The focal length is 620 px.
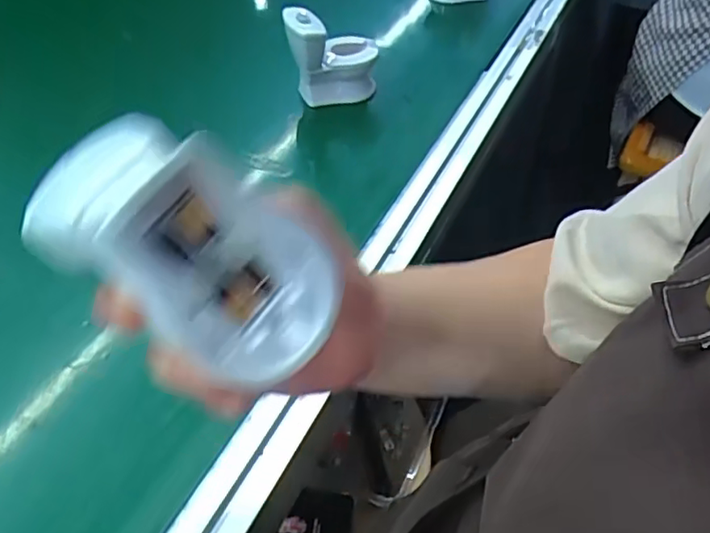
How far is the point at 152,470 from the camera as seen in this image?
0.388 m

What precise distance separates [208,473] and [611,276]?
0.863 feet

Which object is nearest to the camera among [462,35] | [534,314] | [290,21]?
[534,314]

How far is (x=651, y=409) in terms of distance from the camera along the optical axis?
237mm

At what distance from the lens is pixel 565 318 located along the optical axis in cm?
34.7

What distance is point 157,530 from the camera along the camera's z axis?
0.372m

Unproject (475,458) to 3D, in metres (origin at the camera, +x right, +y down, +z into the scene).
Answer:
(0.083, 0.131, 0.419)

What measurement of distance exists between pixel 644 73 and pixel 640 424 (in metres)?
0.975

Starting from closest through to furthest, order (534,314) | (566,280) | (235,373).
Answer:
(235,373), (566,280), (534,314)

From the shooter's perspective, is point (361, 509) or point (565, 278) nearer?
point (565, 278)

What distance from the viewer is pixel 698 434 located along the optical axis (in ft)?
0.719

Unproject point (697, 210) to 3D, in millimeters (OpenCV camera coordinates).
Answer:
(152, -25, 270)

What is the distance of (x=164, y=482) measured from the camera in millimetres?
383

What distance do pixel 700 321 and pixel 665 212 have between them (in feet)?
0.292

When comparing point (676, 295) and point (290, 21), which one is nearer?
point (676, 295)

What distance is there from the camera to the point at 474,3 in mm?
919

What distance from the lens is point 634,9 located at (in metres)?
1.048

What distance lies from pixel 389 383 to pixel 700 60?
887mm

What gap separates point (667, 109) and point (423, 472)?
2.600 feet

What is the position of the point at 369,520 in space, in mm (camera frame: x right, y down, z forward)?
(13, 229, 553)

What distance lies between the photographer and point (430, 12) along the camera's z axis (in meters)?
0.920

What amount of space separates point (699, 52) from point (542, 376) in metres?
0.821

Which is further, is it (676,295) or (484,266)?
(484,266)
